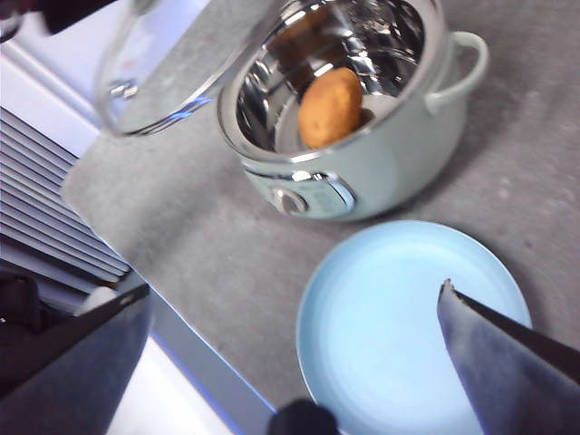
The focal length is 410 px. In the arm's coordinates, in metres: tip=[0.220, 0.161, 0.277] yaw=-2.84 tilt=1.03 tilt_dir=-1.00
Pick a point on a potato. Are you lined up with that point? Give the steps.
Potato: pixel (331, 108)
Going straight down, the gripper lands at: (423, 418)
Error right in the image: about -0.029 m
Error up in the image: about 0.266 m
Image right, in the arm's axes = (cos(yaw), sin(yaw)) = (cos(-2.84), sin(-2.84)) = (-0.955, -0.297)
Image up, in the arm's axes = (-sin(yaw), cos(yaw)) = (0.297, -0.955)
Move = error right * image right + error up * image up = -0.029 * (-0.955, -0.297) + 0.266 * (0.297, -0.955) = (0.107, -0.245) m
Goal = tip + move = (0.220, 0.161) + (0.107, -0.245) = (0.327, -0.084) m
Length of the move = sqrt(0.107^2 + (-0.245)^2) = 0.267 m
Lined up (within 0.02 m)? 0.267 >= 0.02, so no
